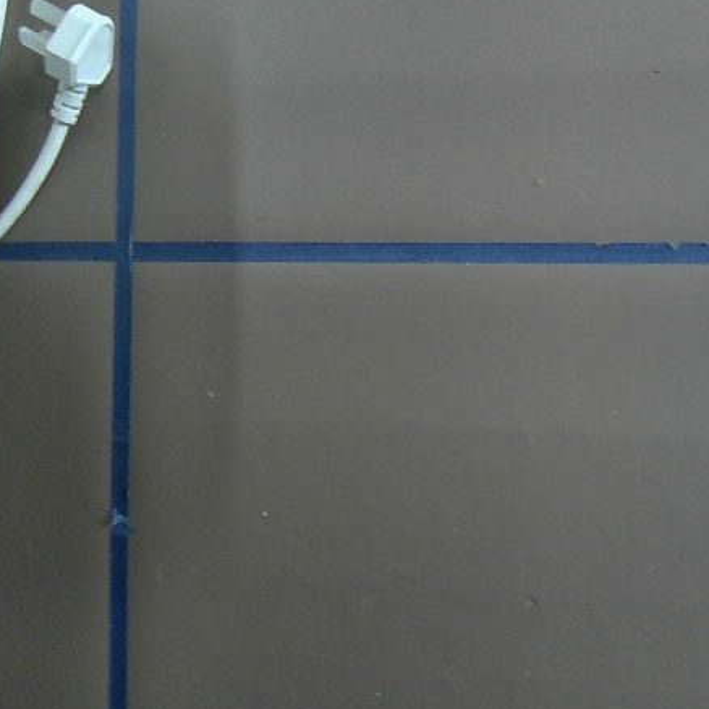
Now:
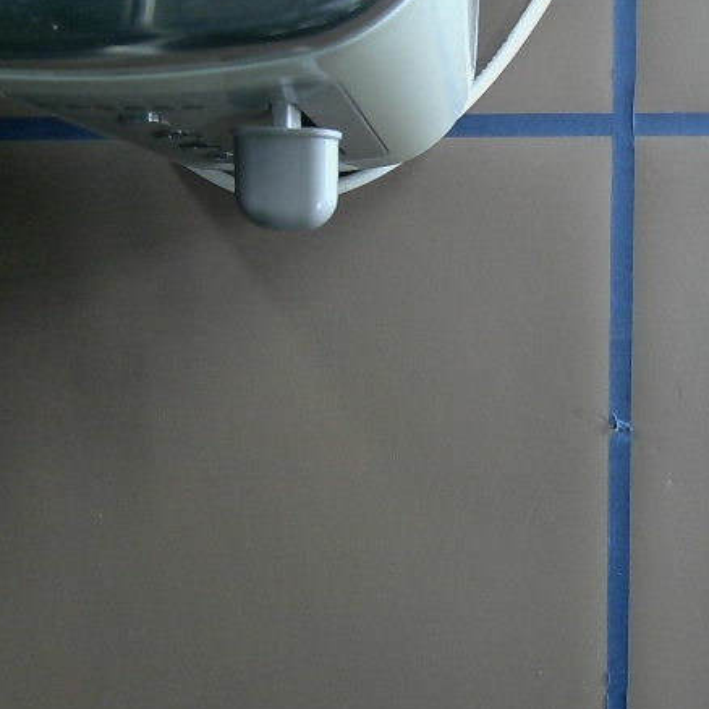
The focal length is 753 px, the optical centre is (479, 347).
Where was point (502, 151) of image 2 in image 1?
[27, 275]
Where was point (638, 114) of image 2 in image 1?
[135, 243]
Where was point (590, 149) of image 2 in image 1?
[96, 273]
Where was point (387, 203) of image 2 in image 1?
out of view
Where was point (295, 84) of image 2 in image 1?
out of view
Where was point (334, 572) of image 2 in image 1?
out of view
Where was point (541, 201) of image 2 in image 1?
[57, 318]
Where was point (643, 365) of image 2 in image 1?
[138, 466]
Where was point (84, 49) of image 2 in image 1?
out of view
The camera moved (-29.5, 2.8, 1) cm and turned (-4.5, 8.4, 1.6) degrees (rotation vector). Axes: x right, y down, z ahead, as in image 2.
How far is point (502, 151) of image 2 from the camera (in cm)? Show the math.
Match in image 1: (27, 275)
Lens distortion: small
With the camera's turn undone = (27, 275) rotated by (4.5, -8.4, -1.6) degrees = (-148, 219)
Shift in x = -148 - 502 = -650 px
Pixels from centre = -148 - 479 = -627 px
Depth = (focal length · move right - pixels from centre · move ahead) / shift = (753 · (-29.5) - (-627) · 1) / (-650) = (-22213.5 - (-627)) / (-650) = -21586.5 / (-650) = 33.2 cm
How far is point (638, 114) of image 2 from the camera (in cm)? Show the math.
Match in image 1: (135, 243)
Lens distortion: small
With the camera's turn undone = (135, 243) rotated by (4.5, -8.4, -1.6) degrees = (-20, 183)
Shift in x = -20 - 638 = -658 px
Pixels from centre = -20 - 479 = -499 px
Depth = (focal length · move right - pixels from centre · move ahead) / shift = (753 · (-29.5) - (-499) · 1) / (-658) = (-22213.5 - (-499)) / (-658) = -21714.5 / (-658) = 33.0 cm
